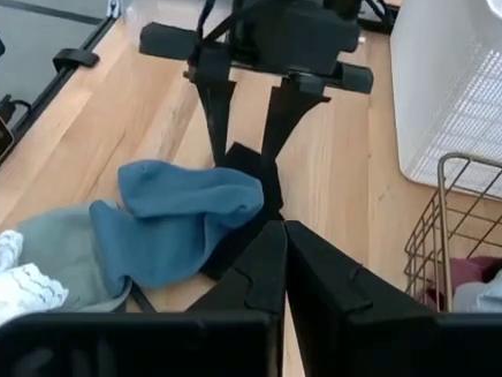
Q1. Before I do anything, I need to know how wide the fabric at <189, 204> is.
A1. Best guess: 6.2 inches.

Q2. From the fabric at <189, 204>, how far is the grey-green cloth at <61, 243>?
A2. Roughly 4.7 inches.

